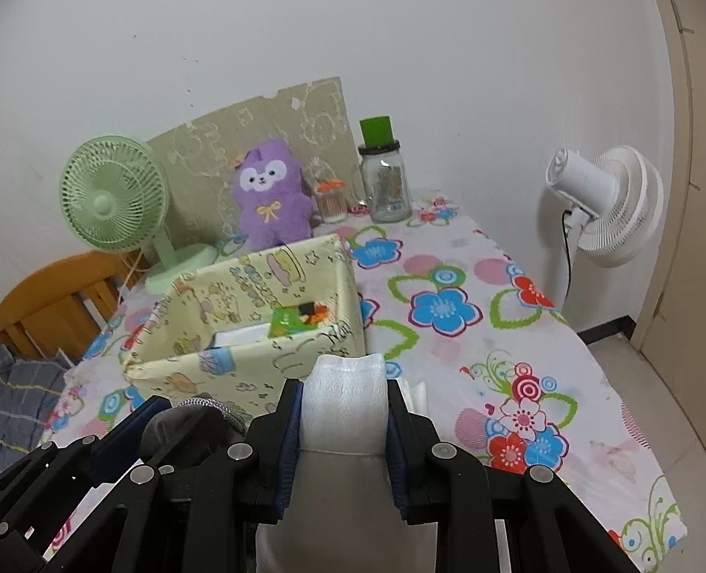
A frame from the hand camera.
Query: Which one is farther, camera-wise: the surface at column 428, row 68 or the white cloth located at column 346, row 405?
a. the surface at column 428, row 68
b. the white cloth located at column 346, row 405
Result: a
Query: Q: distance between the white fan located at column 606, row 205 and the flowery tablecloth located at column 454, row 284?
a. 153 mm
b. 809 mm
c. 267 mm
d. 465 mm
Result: d
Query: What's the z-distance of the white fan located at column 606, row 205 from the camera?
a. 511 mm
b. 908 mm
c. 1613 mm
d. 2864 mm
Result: a
